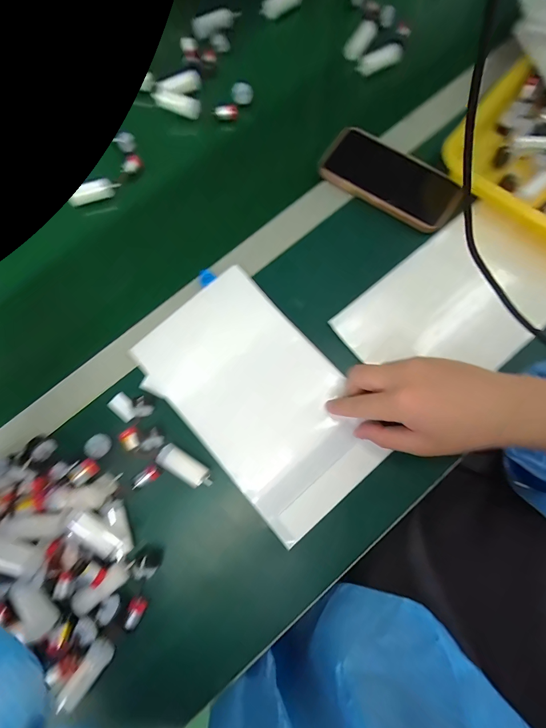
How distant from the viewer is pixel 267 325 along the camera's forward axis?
1.239 ft

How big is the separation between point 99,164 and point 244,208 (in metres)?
0.30

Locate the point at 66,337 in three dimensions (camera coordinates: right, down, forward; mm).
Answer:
(-368, -46, 586)

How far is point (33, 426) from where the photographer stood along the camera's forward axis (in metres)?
0.34

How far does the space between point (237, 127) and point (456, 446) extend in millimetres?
482

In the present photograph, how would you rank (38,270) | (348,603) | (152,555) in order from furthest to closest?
(38,270) → (152,555) → (348,603)

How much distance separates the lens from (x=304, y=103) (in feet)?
3.19

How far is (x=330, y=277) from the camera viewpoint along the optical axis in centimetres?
48.6

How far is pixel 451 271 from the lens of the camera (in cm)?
36.8

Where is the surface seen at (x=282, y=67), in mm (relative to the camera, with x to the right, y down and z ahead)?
(25, -796, 916)

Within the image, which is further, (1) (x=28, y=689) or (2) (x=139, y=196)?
(2) (x=139, y=196)

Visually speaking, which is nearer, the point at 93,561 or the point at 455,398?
the point at 455,398

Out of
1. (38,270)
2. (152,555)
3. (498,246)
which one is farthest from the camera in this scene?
(38,270)

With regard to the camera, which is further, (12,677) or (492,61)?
(492,61)

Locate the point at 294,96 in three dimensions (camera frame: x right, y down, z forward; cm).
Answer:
(6.1, -75.9, 96.5)

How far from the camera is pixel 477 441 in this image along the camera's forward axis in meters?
0.26

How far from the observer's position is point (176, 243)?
1.933 ft

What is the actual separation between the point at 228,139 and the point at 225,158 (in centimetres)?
2.6

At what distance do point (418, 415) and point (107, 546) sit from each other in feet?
0.94

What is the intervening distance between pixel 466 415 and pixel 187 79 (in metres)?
0.54

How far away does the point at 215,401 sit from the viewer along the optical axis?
40.0cm

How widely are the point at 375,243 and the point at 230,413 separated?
0.28 metres

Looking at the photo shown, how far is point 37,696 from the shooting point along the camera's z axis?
207 mm
